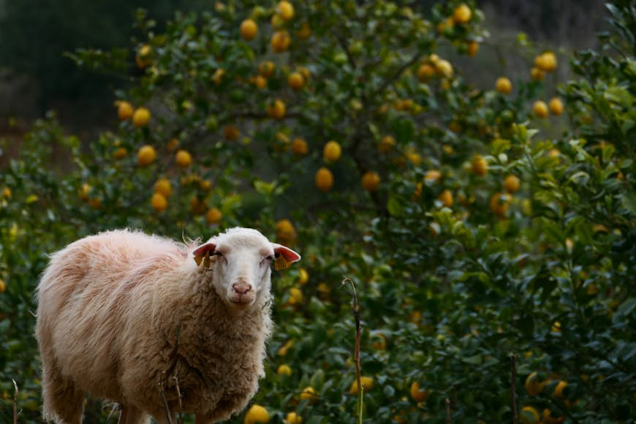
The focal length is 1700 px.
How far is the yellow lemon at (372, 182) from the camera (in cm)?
1208.6
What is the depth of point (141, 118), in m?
11.156
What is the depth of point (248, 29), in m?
11.883
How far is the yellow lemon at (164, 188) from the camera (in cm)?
1080.5
